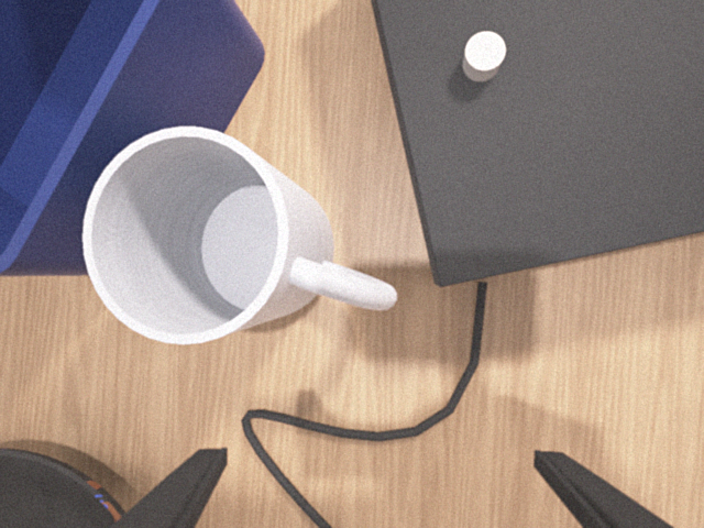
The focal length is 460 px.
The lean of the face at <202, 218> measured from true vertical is 1 degree.
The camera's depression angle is 82 degrees.
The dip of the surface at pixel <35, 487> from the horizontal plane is 20 degrees.
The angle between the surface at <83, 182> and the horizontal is 90 degrees.
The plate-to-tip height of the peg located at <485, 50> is 1.0 cm.
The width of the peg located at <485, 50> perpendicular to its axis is 1.4 cm.
